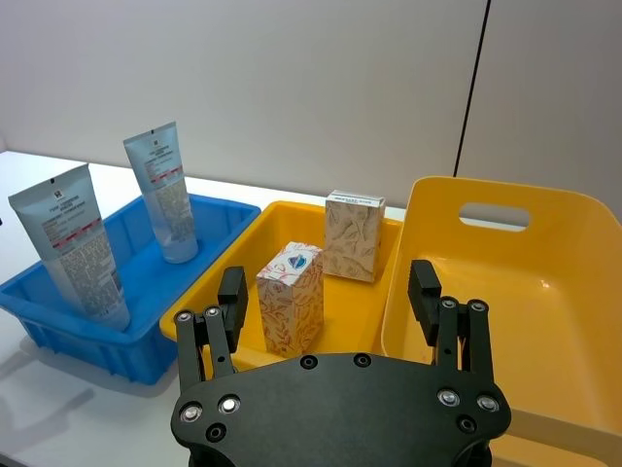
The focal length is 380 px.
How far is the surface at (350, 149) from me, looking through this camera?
~61.8 centimeters.

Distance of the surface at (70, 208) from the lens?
~31.9 centimeters.

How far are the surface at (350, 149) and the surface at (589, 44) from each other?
~32.8 centimeters.

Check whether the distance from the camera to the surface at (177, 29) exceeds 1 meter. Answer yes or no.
No.

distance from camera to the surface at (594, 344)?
~36.4 centimeters.

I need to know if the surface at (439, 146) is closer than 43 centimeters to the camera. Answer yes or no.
No.

